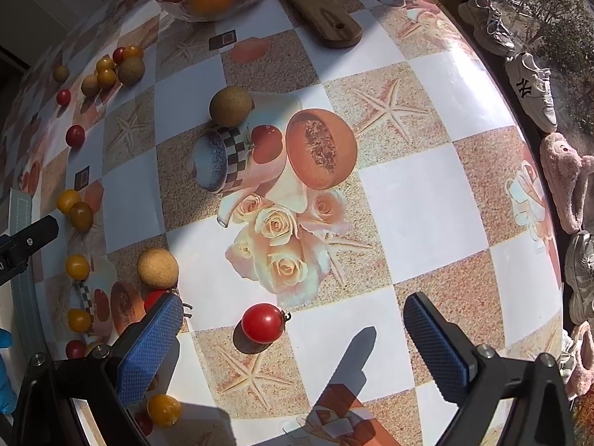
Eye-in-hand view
The true width of the red cherry tomato at column 263, row 322 is 2.1 cm.
The distance from the camera to the red cherry tomato at column 263, row 322 is 12.3 cm.
Relative to the camera, the counter at column 426, row 194 sits at a depth of 13.4 cm.
